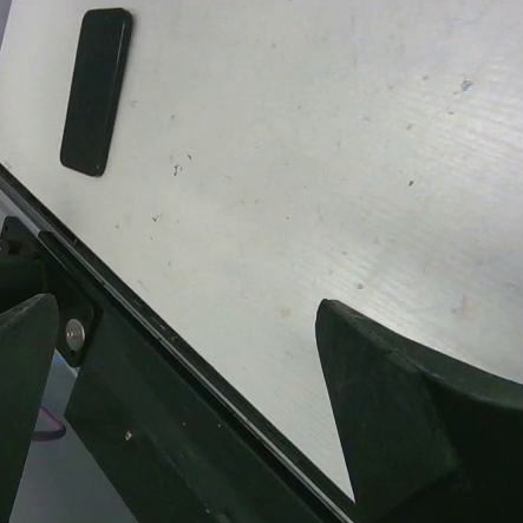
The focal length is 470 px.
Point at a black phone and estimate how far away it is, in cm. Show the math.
Pixel: (96, 91)
Edges: (82, 172), (109, 9)
Size in pixels = √((109 - 82)² + (172 - 9)²) = 165 px
Real size ≈ 14.5 cm
Distance from the camera = focal length × real size / size in pixels = 470 × 14.5 / 165 = 41.3 cm
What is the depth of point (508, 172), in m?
0.212
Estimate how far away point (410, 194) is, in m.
0.242
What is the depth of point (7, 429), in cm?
11.0
